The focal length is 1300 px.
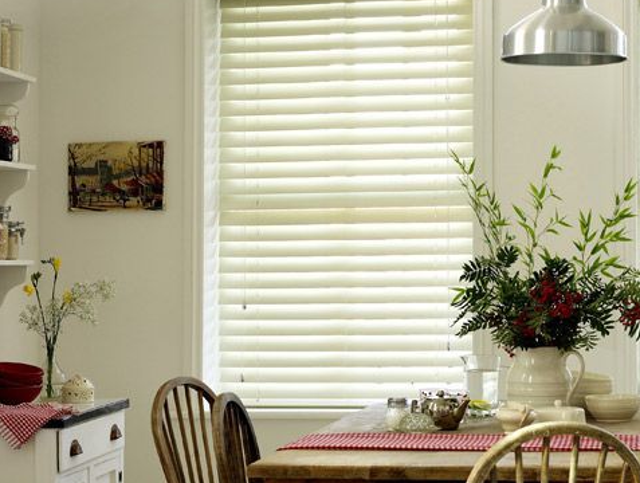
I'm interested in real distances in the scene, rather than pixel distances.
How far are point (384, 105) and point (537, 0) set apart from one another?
0.69 m

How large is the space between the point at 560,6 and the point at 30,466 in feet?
6.40

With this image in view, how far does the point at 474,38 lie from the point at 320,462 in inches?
96.4

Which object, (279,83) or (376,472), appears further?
(279,83)

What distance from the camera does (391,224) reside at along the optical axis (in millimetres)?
4944

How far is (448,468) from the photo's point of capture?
2.65 m

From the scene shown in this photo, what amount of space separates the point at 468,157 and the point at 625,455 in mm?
2699

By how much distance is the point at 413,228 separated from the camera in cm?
493

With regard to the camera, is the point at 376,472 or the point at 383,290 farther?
the point at 383,290

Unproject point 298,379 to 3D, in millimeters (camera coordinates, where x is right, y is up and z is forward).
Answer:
(-82, -524, 4964)

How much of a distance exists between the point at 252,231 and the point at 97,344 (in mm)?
734

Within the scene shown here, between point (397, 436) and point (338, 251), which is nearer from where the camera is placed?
point (397, 436)

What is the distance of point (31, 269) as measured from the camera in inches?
194

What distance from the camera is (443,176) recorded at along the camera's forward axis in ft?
16.1

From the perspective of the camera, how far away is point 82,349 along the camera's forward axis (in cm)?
501

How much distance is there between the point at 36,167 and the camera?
5.01m

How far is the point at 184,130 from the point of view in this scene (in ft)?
16.2

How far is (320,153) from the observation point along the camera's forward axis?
16.3 ft

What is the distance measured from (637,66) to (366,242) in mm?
1188

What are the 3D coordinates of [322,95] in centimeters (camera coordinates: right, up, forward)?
(1, 55, 497)

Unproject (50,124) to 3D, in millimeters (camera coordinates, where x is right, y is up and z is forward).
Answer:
(-1036, 451, 5029)
